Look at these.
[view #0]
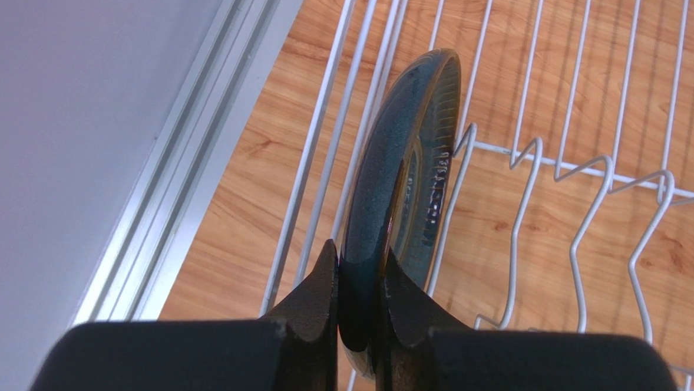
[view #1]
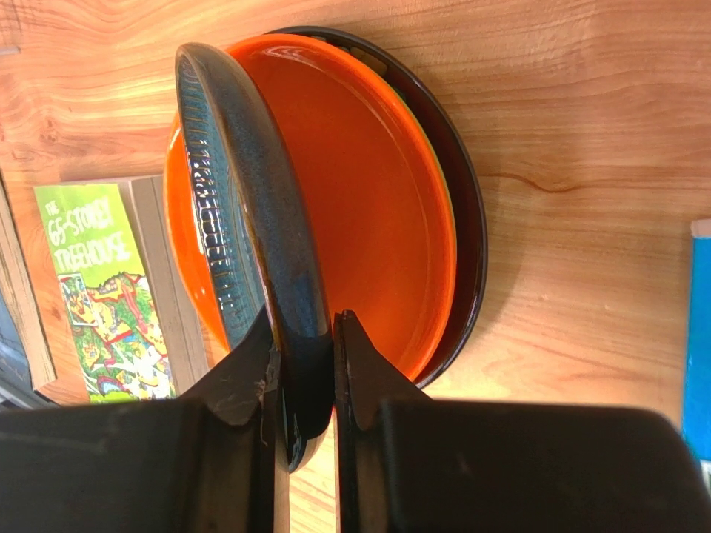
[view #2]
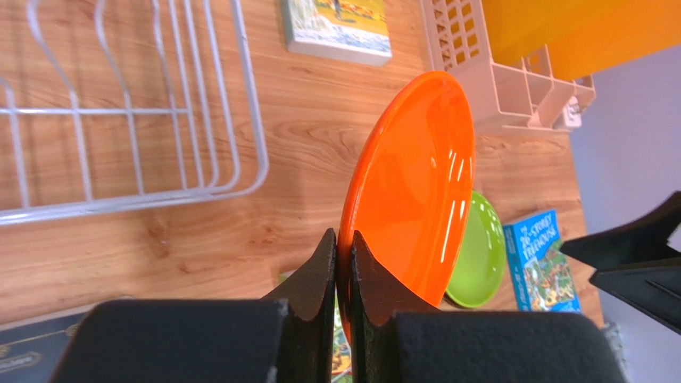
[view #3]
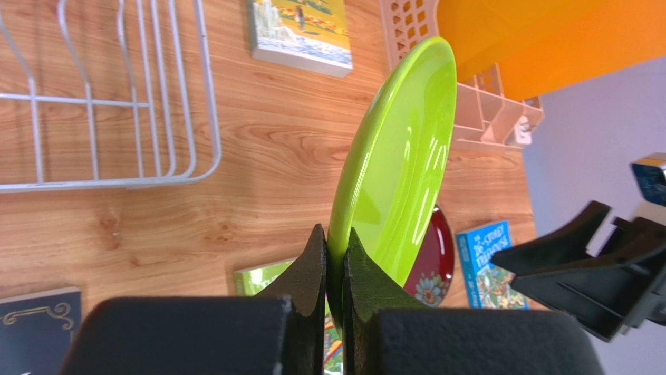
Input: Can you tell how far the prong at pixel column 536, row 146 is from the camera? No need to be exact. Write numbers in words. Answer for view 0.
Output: twenty-four centimetres
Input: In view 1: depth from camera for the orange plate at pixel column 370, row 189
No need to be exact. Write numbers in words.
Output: sixteen centimetres
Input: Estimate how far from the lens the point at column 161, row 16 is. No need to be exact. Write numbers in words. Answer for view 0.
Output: twenty-five centimetres
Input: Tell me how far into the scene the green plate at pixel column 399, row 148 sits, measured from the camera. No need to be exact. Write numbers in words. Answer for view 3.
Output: nineteen centimetres
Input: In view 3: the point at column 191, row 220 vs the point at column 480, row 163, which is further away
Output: the point at column 480, row 163
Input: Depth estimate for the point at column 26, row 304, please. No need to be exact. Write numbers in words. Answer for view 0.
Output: twenty-three centimetres
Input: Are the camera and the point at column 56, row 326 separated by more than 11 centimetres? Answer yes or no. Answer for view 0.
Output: yes
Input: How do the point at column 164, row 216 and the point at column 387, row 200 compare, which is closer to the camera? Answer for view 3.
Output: the point at column 387, row 200
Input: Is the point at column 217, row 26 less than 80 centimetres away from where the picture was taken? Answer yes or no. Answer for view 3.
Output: yes
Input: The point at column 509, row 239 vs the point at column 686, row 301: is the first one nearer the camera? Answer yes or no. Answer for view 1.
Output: no
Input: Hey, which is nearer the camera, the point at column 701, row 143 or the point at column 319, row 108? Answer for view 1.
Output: the point at column 701, row 143
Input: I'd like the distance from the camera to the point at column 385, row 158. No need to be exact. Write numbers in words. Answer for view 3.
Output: eighteen centimetres
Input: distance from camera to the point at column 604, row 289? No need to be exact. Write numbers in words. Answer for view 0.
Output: twenty-three centimetres
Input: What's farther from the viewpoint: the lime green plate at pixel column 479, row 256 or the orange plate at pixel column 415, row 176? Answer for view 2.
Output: the lime green plate
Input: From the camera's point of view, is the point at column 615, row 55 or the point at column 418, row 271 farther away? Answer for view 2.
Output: the point at column 615, row 55
